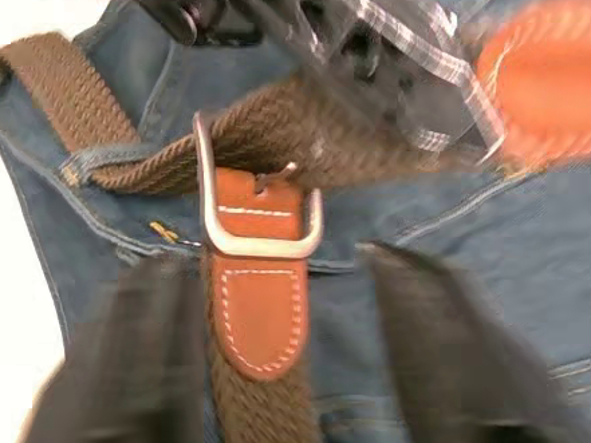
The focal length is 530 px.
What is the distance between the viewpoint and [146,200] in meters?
0.226

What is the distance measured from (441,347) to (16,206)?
0.860 ft

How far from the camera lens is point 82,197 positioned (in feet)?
0.751

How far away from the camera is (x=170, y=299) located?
0.076 metres

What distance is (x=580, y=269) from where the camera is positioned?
0.708ft

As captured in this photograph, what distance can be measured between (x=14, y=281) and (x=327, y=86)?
21.1 cm

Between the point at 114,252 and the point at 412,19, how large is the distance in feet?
0.549

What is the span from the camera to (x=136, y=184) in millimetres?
211

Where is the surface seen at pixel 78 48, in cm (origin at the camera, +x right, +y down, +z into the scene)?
(-11.3, -9.0, 26.3)

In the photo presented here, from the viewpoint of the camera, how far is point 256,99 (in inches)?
5.29

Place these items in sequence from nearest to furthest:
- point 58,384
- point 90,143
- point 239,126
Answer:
point 58,384 < point 239,126 < point 90,143

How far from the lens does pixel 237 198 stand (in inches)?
5.65

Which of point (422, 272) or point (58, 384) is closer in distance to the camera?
point (58, 384)

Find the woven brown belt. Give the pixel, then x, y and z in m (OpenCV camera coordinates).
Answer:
[260,135], at (-0.009, -0.023, 0.139)

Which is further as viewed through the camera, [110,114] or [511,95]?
[110,114]

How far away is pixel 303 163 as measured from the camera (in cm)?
13.9

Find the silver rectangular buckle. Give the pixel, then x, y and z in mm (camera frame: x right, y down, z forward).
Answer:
(259, 206), at (-10, -4, 145)

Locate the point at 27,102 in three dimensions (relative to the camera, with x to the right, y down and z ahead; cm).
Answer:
(-14.0, -6.2, 26.2)
